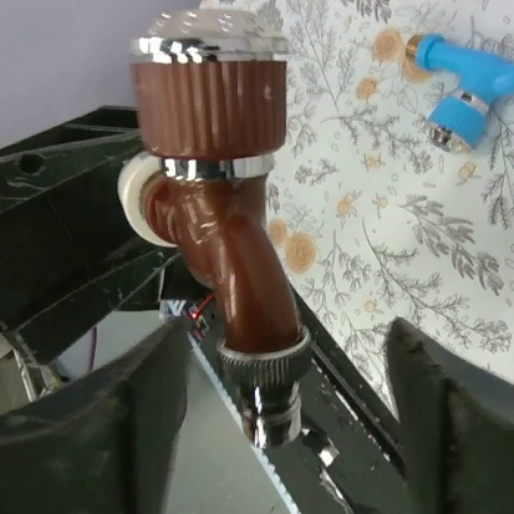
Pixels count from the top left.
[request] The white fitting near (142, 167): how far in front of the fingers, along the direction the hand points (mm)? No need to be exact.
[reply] about 66 mm
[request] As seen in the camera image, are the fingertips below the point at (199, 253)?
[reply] yes
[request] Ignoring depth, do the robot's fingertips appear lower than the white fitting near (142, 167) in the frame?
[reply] yes
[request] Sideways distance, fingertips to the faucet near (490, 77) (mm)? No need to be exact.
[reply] 140 mm right
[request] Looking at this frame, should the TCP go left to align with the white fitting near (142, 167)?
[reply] yes
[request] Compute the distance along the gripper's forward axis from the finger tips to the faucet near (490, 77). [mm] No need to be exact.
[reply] about 231 mm
